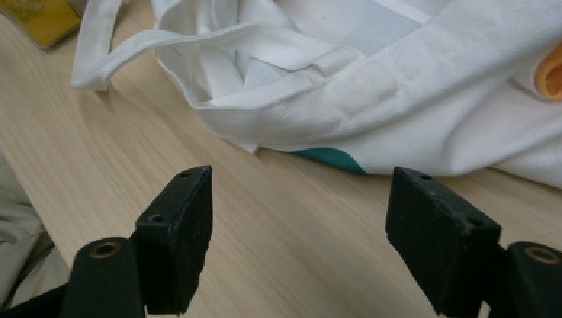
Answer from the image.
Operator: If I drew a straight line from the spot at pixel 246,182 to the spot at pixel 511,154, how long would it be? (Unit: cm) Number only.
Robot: 13.4
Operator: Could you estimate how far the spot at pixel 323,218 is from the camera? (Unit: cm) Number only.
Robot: 17.1
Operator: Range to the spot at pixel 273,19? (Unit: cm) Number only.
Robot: 22.1
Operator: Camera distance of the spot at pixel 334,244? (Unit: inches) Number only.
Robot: 6.4
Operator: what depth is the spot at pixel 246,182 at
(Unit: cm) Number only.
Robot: 18.9
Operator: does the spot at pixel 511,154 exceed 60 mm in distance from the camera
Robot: Yep
